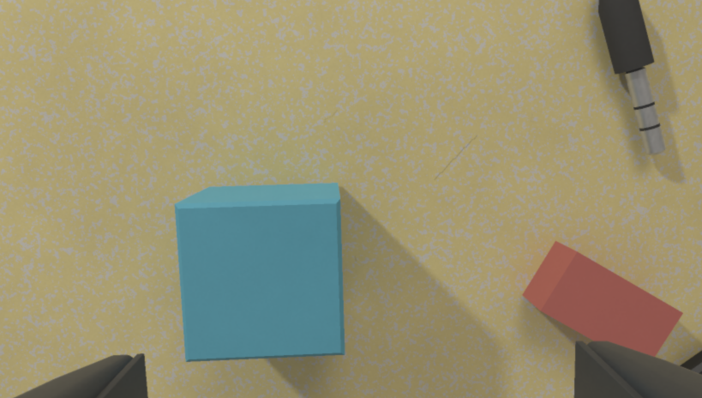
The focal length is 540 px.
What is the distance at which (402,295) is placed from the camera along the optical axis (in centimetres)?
19.2

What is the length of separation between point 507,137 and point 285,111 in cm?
7.7

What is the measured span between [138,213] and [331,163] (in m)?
0.068

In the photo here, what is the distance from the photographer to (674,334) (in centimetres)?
19.9

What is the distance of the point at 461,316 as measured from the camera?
19.4 cm

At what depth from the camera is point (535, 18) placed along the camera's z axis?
181 millimetres

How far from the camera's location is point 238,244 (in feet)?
0.470

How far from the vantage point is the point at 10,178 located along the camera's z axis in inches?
7.15

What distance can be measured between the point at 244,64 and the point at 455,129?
75 millimetres

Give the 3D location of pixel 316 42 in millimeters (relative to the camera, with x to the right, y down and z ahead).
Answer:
(-11, -52, 180)

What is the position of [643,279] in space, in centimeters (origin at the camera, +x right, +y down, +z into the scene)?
(10.6, 2.9, 19.5)

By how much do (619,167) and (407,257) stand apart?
0.081 meters

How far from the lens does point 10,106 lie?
0.586 ft

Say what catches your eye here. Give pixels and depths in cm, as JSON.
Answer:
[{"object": "block", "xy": [599, 302], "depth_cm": 17.8}, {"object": "cube", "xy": [261, 272], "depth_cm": 14.4}, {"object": "plug", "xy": [632, 60], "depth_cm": 17.3}]

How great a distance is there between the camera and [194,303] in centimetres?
14.5
